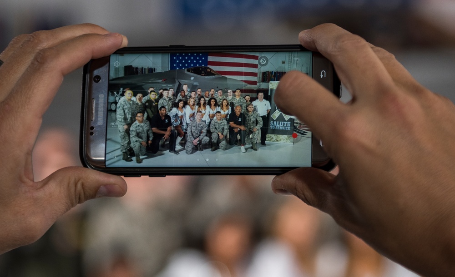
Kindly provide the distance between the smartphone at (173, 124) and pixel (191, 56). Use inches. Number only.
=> 1.6
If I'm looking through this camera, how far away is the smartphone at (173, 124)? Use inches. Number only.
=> 9.8
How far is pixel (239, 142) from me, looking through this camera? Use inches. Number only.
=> 9.8
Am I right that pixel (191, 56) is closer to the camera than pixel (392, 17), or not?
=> yes
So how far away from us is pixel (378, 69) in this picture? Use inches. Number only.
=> 7.2
